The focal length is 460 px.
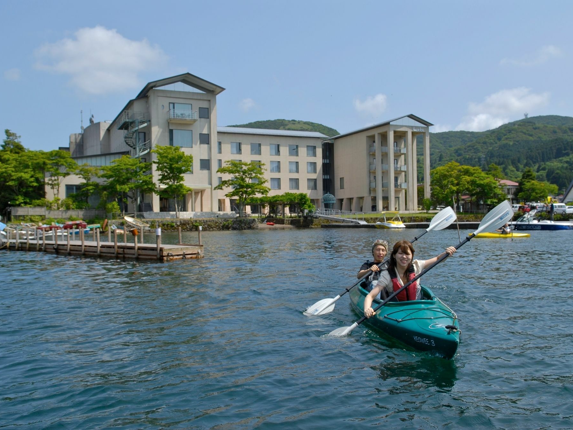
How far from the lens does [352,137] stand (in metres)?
72.6

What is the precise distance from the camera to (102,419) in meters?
5.92

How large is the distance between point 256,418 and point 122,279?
12.8 m

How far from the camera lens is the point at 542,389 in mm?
6468

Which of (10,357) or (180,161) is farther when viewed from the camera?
(180,161)

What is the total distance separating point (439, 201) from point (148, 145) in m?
41.4

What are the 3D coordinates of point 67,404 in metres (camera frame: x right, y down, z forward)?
(-3.03, 2.62, 6.43)

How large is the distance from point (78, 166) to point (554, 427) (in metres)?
56.9

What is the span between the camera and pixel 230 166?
2299 inches

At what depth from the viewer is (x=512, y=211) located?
9128mm

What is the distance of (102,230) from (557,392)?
47.7 metres

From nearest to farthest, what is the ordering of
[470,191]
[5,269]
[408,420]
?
[408,420]
[5,269]
[470,191]

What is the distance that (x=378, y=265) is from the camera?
10.0 meters

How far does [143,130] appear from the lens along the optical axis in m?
59.1

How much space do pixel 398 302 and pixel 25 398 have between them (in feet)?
20.0

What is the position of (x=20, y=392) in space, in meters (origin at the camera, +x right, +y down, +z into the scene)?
(-3.94, 2.63, 6.91)

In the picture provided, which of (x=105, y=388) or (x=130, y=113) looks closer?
(x=105, y=388)

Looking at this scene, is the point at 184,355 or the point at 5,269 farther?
the point at 5,269

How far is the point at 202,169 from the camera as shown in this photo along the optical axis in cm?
5872

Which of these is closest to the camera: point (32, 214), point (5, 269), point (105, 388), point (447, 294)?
point (105, 388)

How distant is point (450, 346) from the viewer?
7.29 metres

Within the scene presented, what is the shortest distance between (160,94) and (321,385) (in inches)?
2129

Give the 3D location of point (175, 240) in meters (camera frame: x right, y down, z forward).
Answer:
(-8.58, 2.00, 35.79)
